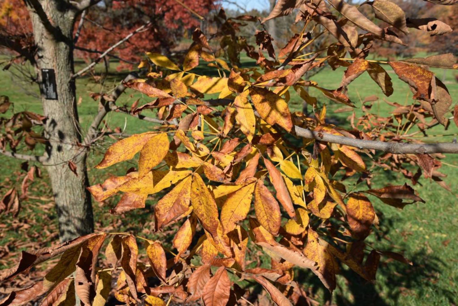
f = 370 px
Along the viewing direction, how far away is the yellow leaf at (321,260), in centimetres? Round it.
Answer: About 78 cm
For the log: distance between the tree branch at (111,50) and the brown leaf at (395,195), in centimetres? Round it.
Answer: About 151 cm
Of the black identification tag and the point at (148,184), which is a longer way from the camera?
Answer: The black identification tag
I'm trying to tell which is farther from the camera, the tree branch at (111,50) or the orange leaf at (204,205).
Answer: The tree branch
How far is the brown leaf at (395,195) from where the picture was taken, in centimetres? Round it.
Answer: About 79 cm
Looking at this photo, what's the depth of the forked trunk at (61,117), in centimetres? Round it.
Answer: About 178 cm
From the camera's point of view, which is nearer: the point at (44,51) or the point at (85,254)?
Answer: The point at (85,254)
